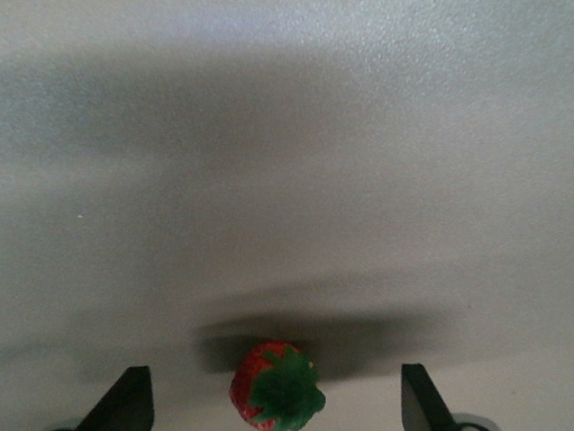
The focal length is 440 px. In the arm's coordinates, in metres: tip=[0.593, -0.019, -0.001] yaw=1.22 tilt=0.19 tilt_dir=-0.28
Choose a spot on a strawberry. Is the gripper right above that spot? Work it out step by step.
Strawberry: at (274, 394)
Spot straight below the gripper: (277, 375)
Offset right in the picture ≈ 0.000 m
Offset up in the picture ≈ 0.004 m
Picture right, in the arm's axes = (cos(yaw), sin(yaw)) = (cos(1.22), sin(1.22)) = (0.344, 0.939)
Picture up, in the arm's axes = (-sin(yaw), cos(yaw)) = (-0.939, 0.344)
Move = offset right * picture right + offset up * picture up = 0.000 * (0.344, 0.939) + 0.004 * (-0.939, 0.344) = (-0.004, 0.001) m
Target = tip + move = (0.593, -0.019) + (-0.004, 0.001) = (0.589, -0.018) m
Distance to move = sqrt((-0.004)^2 + 0.001^2) = 0.004 m
Lined up (within 0.02 m)? 0.004 < 0.02, so yes
